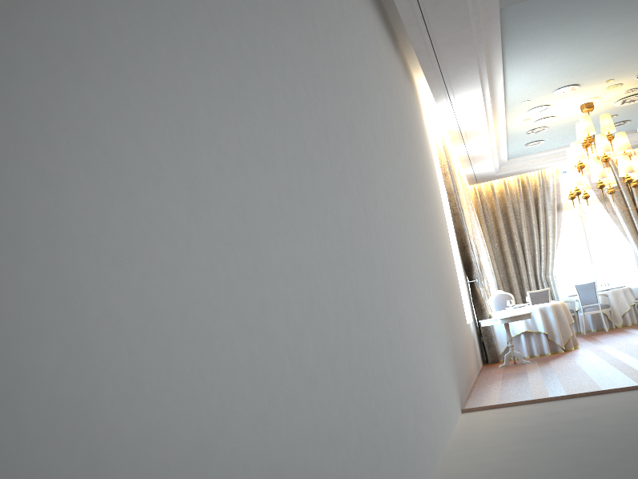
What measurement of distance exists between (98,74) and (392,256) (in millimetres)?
3640

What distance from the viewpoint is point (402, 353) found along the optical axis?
454cm

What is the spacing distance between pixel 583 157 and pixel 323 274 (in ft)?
36.2

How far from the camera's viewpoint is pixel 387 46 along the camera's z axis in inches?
300

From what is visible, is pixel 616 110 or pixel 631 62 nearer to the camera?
pixel 631 62

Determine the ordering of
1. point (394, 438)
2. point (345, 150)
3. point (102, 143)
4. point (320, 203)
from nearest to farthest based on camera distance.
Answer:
1. point (102, 143)
2. point (320, 203)
3. point (394, 438)
4. point (345, 150)

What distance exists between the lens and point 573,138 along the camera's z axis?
1634 centimetres

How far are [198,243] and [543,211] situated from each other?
17192 mm

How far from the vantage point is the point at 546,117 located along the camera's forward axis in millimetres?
13867

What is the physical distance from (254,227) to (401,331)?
2.60m

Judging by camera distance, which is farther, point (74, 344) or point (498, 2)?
point (498, 2)

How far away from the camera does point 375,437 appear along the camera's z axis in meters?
3.34

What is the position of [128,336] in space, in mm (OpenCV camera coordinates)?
(-383, 194, 1412)

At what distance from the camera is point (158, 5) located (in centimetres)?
191

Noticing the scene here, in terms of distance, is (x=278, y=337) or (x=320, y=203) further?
(x=320, y=203)

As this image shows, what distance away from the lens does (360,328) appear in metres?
3.51

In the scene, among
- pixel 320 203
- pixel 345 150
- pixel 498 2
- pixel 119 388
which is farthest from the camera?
pixel 498 2

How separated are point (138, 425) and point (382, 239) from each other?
135 inches

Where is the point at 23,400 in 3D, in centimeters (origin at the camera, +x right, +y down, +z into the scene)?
(-46, 25, 108)

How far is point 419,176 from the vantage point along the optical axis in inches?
319

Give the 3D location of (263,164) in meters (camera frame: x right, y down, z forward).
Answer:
(-0.20, -0.27, 2.53)

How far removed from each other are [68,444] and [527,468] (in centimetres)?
389

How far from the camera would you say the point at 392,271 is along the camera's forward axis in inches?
191
